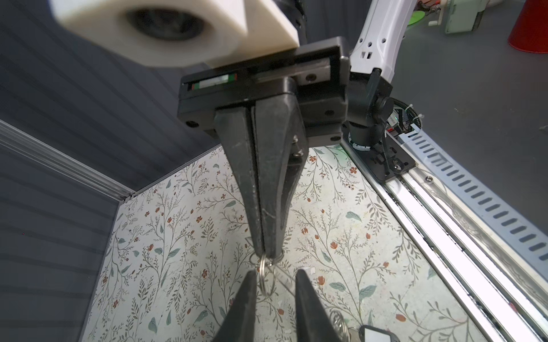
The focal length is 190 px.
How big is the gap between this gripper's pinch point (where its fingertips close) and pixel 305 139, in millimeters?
86

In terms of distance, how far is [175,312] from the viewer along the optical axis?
0.381 m

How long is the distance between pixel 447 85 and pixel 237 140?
509 mm

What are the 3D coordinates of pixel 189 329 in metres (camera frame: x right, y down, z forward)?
(-0.155, 0.272, 0.354)

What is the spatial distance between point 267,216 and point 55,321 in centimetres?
67.1

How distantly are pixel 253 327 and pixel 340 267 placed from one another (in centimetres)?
26.9

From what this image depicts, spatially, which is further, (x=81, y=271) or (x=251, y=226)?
(x=81, y=271)

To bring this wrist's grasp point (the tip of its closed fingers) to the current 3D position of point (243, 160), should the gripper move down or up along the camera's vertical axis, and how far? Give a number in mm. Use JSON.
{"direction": "up", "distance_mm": 56}

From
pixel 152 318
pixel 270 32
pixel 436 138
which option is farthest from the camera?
pixel 152 318

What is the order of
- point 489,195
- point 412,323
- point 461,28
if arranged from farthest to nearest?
1. point 461,28
2. point 489,195
3. point 412,323

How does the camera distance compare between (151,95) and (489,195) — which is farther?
(151,95)

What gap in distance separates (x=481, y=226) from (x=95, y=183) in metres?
0.961

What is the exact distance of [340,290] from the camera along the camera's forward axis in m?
0.294

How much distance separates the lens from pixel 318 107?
116 mm

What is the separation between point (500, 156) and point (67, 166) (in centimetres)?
102.0

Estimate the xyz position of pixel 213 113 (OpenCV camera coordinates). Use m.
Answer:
(-0.036, -0.031, 0.113)

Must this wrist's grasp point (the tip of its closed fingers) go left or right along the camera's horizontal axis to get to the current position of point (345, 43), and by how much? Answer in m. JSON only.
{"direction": "right", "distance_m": 0.037}

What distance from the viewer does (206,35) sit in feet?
0.212

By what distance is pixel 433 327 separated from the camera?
238 mm

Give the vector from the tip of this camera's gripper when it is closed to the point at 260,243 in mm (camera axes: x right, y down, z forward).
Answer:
(-6, -14, 10)

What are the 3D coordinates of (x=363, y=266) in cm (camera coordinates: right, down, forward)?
(13.9, 13.9, 29.9)

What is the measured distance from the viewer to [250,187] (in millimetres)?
104

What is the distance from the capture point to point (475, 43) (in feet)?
1.401

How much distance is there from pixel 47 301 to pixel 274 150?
68.7 centimetres

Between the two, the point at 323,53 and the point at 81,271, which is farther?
the point at 81,271

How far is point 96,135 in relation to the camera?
0.562 m

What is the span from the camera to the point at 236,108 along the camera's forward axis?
106 millimetres
